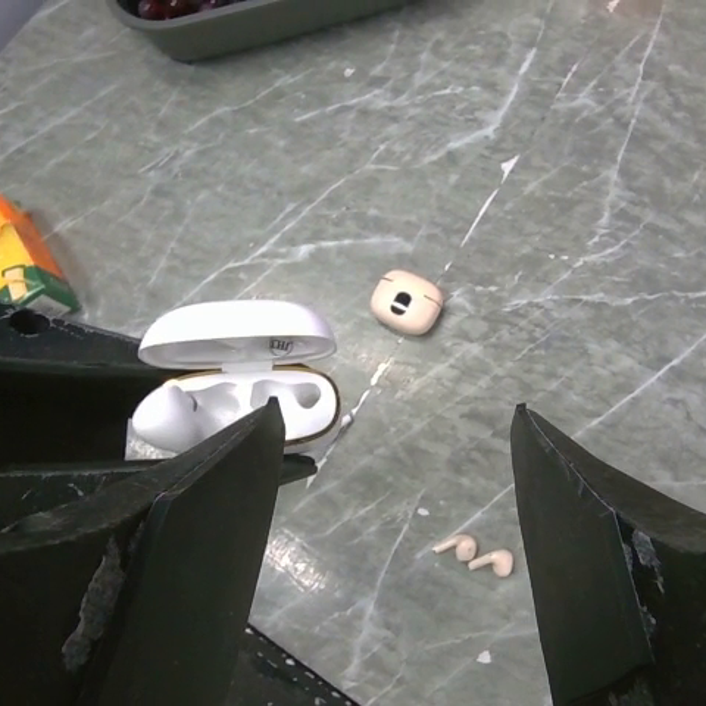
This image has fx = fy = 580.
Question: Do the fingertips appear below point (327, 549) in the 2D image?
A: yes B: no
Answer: B

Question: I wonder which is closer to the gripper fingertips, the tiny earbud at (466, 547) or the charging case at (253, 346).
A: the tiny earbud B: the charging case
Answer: B

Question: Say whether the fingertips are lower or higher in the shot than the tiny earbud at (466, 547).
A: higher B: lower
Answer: A

